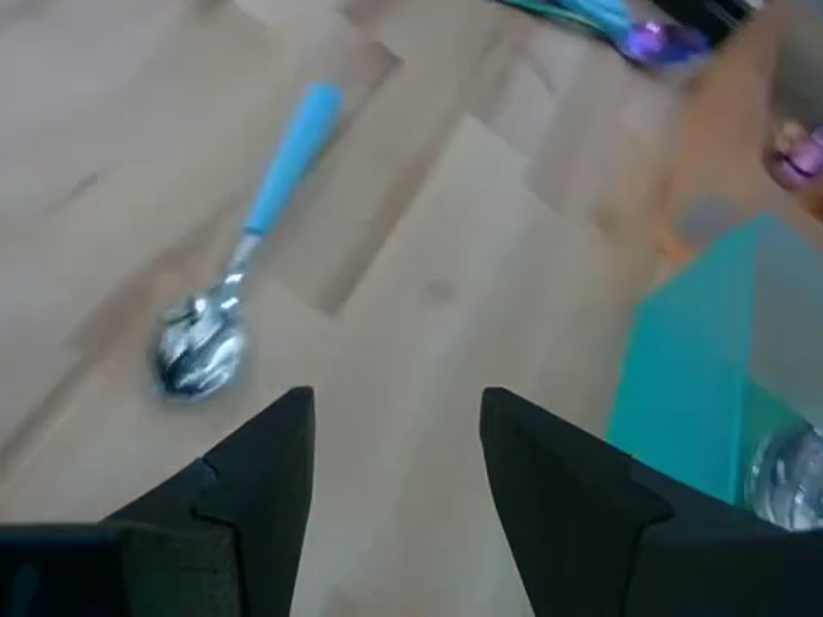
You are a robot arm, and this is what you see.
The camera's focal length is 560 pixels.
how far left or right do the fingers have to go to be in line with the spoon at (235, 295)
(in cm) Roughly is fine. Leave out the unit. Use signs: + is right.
-5

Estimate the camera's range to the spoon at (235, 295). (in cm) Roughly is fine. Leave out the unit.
20

